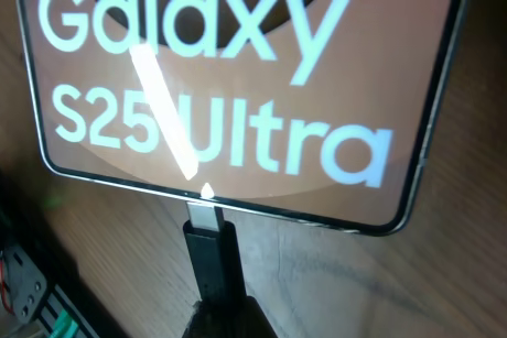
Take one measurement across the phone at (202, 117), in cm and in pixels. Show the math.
Physical span ≈ 7.9 cm
Endpoints: (36, 117), (434, 117)
Apparent span = 434 - 36 = 398 px
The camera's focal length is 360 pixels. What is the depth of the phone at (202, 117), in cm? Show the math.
Depth = focal length · physical span / apparent span = 360 · 7.9 / 398 = 7.1 cm
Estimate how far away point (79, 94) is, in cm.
7.5
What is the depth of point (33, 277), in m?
0.34
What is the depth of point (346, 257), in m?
0.23
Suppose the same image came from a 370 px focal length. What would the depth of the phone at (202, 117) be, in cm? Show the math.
Depth = focal length · physical span / apparent span = 370 · 7.9 / 398 = 7.3 cm
